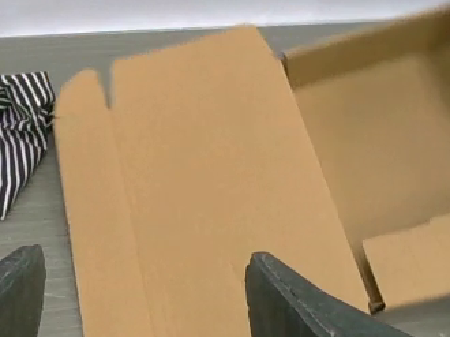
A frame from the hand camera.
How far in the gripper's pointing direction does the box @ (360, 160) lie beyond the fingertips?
Looks like 11.1 in.
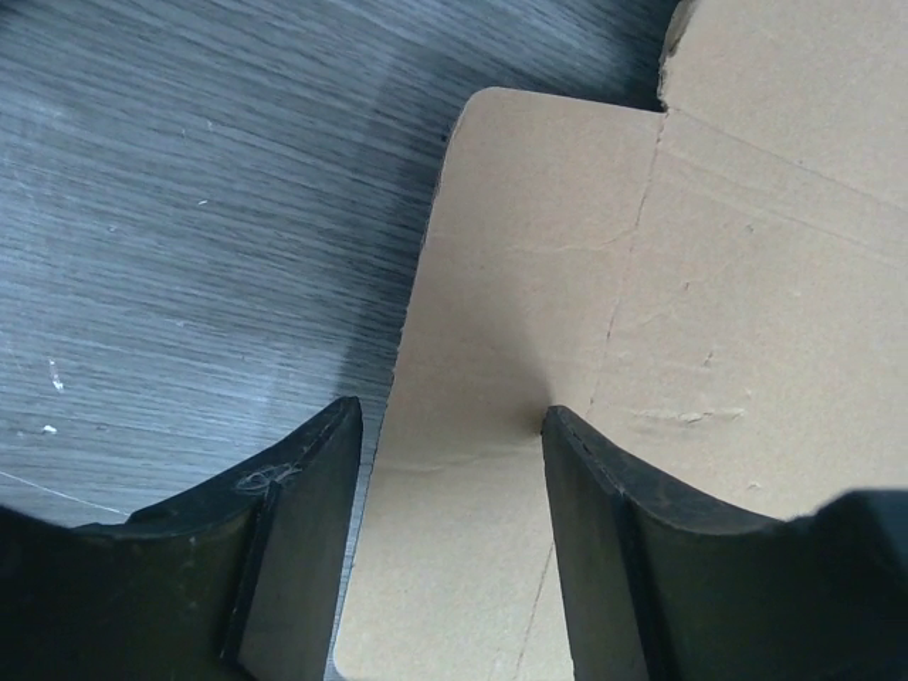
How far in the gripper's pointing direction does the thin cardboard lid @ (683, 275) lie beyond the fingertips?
Looks like 1.5 in.
